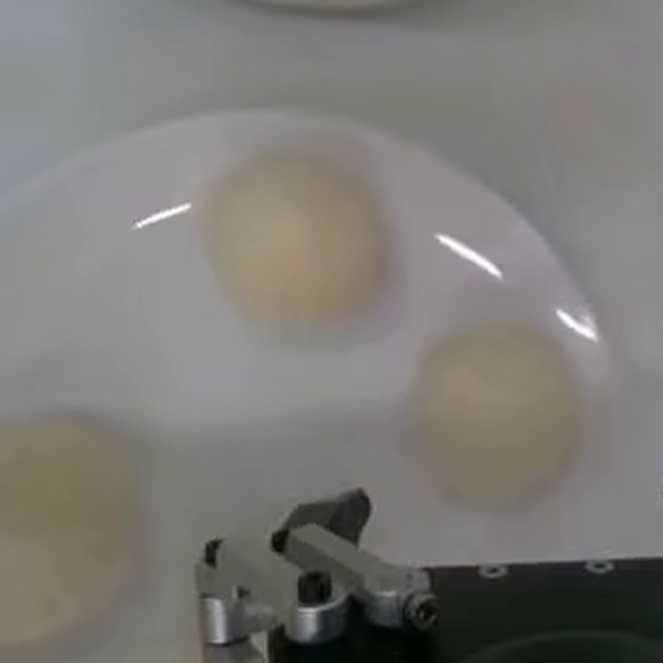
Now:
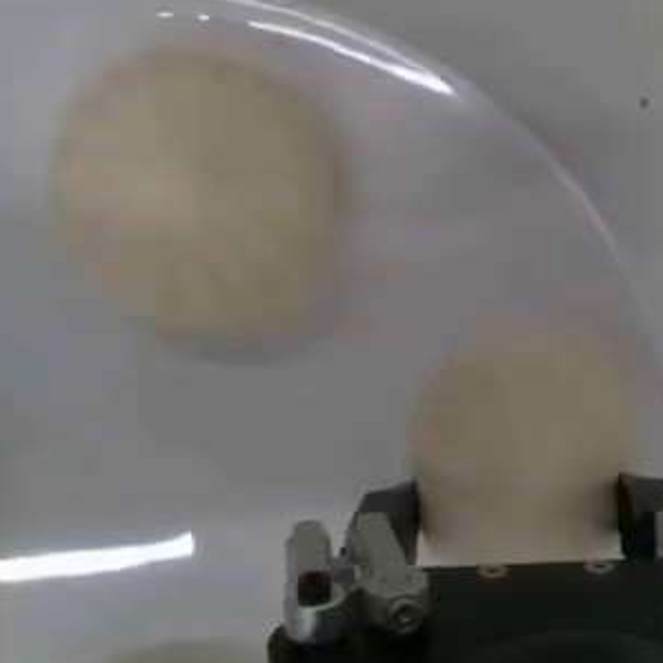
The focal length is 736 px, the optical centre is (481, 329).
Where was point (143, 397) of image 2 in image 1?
[253, 384]
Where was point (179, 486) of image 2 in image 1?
[280, 446]
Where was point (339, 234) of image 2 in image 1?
[378, 271]
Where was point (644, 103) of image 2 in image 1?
[573, 180]
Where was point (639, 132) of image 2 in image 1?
[571, 199]
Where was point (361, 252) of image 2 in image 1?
[393, 283]
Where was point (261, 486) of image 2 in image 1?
[337, 443]
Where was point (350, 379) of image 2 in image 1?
[392, 368]
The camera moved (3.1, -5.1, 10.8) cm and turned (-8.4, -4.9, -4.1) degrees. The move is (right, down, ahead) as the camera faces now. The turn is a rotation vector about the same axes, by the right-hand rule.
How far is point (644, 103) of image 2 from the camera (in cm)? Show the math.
Same point in image 1: (573, 180)
Lens distortion: small
Without the rotation = (573, 180) rotated by (8.4, 4.9, 4.1) degrees = (658, 70)
Parallax in y = 70 − 103 = -33 px
Pixels from centre = 70 − 329 = -259 px
Depth = (focal length × move down − pixels from centre × move ahead) / parallax = (736 × (-5.1) − (-259) × 10.8) / (-33) = (-3753.6 − (-2797.2)) / (-33) = -956.4 / (-33) = 29.0 cm
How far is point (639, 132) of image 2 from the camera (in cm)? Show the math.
Same point in image 1: (571, 199)
Lens distortion: small
Without the rotation = (571, 199) rotated by (8.4, 4.9, 4.1) degrees = (654, 91)
Parallax in y = 91 − 132 = -41 px
Pixels from centre = 91 − 329 = -238 px
Depth = (focal length × move down − pixels from centre × move ahead) / parallax = (736 × (-5.1) − (-238) × 10.8) / (-41) = (-3753.6 − (-2570.4)) / (-41) = -1183.2 / (-41) = 28.9 cm
